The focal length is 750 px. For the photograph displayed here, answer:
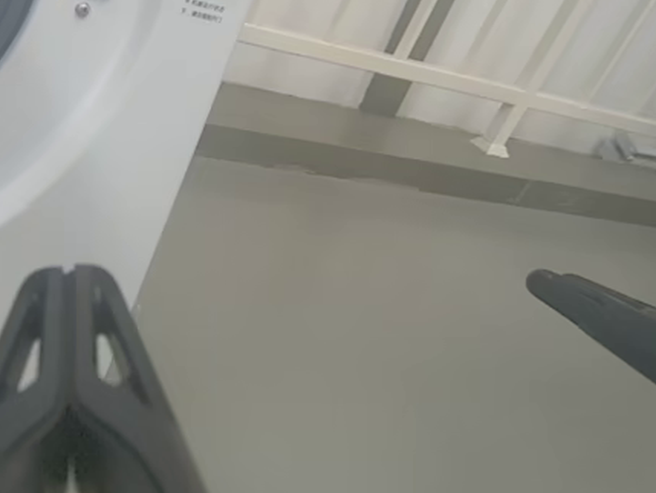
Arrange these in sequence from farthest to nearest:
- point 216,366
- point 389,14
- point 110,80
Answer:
1. point 389,14
2. point 216,366
3. point 110,80

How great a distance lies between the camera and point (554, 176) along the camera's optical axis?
163.6 centimetres

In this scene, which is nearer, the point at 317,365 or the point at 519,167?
the point at 317,365

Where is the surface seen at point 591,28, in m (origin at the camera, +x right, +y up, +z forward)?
(0.468, 0.404, 1.551)

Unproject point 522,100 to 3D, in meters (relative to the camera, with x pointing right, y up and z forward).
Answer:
(0.352, 0.279, 1.577)

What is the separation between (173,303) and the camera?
0.95 metres

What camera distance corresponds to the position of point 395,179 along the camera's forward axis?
5.163 feet

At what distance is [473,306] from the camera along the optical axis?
1.28m

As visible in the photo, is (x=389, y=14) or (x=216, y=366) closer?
(x=216, y=366)

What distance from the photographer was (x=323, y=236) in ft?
4.19

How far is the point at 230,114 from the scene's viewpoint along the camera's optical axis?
4.618 feet

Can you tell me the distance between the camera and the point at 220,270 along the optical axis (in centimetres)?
106.5

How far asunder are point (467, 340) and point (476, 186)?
1.548 feet

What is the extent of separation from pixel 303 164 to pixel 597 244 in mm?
585

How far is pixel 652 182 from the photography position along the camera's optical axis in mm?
1822

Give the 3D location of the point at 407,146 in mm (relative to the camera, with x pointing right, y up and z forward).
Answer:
(146, 193, 1559)

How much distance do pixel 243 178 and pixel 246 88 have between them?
0.926 feet

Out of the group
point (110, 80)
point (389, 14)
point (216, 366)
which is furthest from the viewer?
point (389, 14)

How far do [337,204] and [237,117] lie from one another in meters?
0.24

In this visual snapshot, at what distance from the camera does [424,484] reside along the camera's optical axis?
893 mm

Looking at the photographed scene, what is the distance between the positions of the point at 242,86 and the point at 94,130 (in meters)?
1.13

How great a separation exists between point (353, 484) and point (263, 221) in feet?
1.64

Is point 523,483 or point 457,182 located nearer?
point 523,483
